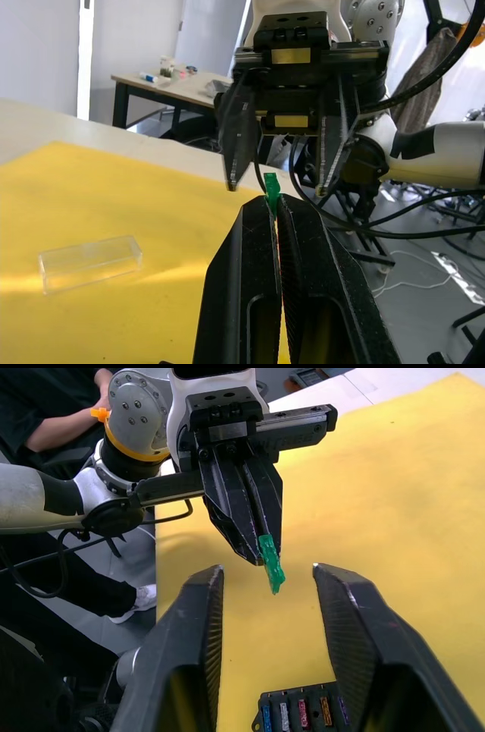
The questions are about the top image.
[request] How much farther from the viewer is the surface at (333, 79) than the surface at (230, 243)?
[reply] About 8.6 cm.
[request] How far apart are the surface at (237, 110) and the surface at (264, 34) in real space, point to point?
[reply] About 4.5 cm.
[request] whats closer to the camera the surface at (271, 125) or the surface at (237, 110)
[reply] The surface at (237, 110).
[request] how far between the surface at (433, 179) and the surface at (230, 243)
[reply] About 31.4 cm.
[request] Which is further into the scene, the surface at (433, 179) or the surface at (264, 34)?
[reply] The surface at (433, 179).
[request] how far between the surface at (333, 79) and the surface at (289, 237)
[reply] About 11.6 cm.
